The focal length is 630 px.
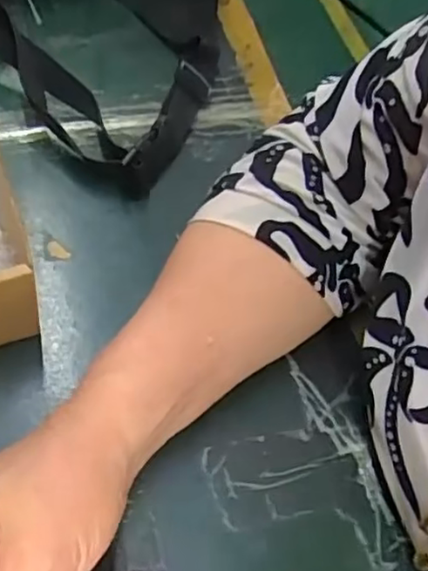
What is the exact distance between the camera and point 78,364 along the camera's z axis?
0.360m

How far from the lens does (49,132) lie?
447 millimetres

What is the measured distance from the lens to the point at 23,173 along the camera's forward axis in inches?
16.94

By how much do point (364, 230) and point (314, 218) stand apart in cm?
3.2

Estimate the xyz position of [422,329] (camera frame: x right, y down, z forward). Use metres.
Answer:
(0.094, 0.021, 0.310)

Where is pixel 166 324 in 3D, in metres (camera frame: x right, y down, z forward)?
(-0.024, 0.019, 0.301)

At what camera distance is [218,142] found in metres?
0.475

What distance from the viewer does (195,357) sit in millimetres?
304

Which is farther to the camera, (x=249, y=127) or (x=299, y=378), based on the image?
(x=249, y=127)

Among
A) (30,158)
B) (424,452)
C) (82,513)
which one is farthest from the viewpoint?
(30,158)

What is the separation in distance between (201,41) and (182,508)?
1.124 feet

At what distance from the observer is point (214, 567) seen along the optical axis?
32.0 cm

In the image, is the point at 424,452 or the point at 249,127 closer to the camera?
the point at 424,452

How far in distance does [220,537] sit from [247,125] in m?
0.301

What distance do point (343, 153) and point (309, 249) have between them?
5.2 cm

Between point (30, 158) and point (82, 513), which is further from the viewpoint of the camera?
point (30, 158)

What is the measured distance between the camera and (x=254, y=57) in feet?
1.731

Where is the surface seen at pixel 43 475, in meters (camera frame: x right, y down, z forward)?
(-0.065, 0.072, 0.232)

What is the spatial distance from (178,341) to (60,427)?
0.238 ft

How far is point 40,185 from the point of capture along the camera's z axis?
427 millimetres

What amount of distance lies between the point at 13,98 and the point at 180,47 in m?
0.136

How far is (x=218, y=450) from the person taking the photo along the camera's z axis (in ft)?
1.142

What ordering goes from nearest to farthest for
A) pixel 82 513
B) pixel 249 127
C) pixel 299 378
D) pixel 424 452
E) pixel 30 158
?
pixel 82 513 → pixel 424 452 → pixel 299 378 → pixel 30 158 → pixel 249 127
